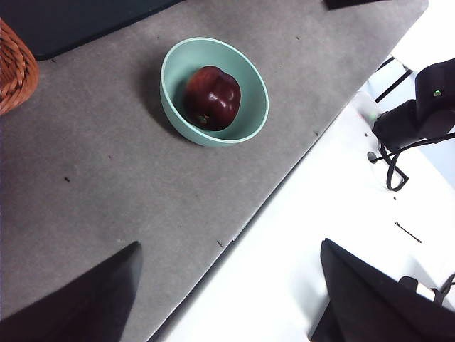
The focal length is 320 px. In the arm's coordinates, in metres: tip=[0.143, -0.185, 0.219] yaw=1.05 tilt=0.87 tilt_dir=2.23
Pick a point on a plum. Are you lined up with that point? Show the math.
Plum: pixel (211, 98)
Where the gripper would land, going straight down: (144, 289)
Offset right in the image ≈ 0.040 m
Offset up in the image ≈ 0.183 m
Image right, in the arm's axes = (cos(yaw), sin(yaw)) = (cos(1.05), sin(1.05)) = (0.498, 0.867)
Image up, in the arm's axes = (-sin(yaw), cos(yaw)) = (-0.867, 0.498)
Move = offset right · image right + offset up · image up = 0.040 · (0.498, 0.867) + 0.183 · (-0.867, 0.498) = (-0.139, 0.126) m
Target = tip + move = (0.143, -0.185) + (-0.139, 0.126) = (0.004, -0.059) m
Distance to move = √((-0.139)² + 0.126²) = 0.188 m
Lined up (within 0.02 m)? 0.188 ≥ 0.02, so no
